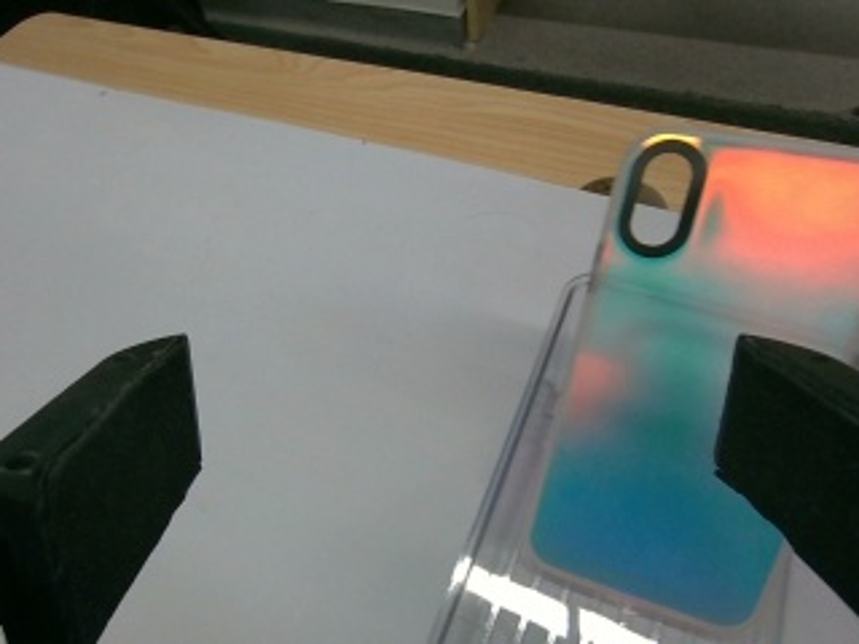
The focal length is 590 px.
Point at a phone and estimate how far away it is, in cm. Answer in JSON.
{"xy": [774, 261], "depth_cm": 15.3}
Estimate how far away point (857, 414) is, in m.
0.067
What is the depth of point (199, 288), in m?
0.297
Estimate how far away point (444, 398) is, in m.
0.246
